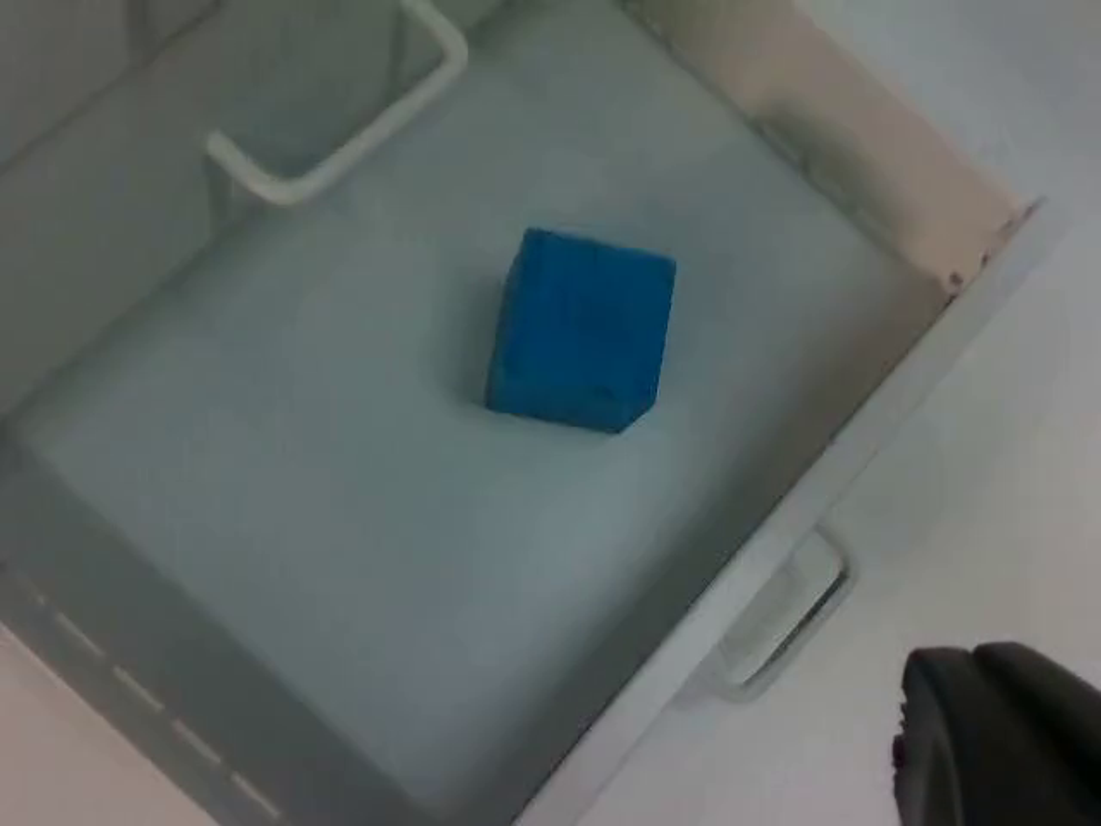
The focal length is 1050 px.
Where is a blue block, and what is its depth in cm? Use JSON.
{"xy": [578, 353], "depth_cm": 32.4}
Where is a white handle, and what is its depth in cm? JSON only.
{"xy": [269, 188], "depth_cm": 25.4}
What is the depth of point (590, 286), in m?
0.33
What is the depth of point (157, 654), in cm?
35.0
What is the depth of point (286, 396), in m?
0.38
